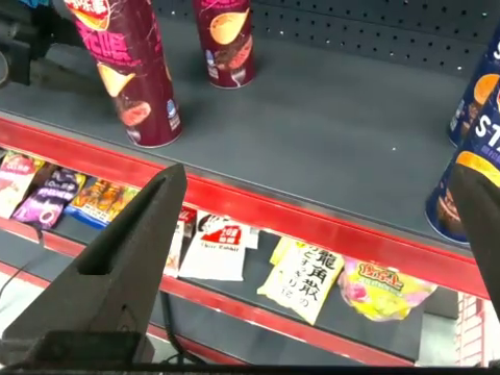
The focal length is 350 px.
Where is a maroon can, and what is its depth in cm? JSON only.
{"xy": [116, 22], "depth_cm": 27.9}
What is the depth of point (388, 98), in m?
0.463
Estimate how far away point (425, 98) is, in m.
0.465
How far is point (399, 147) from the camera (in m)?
0.403
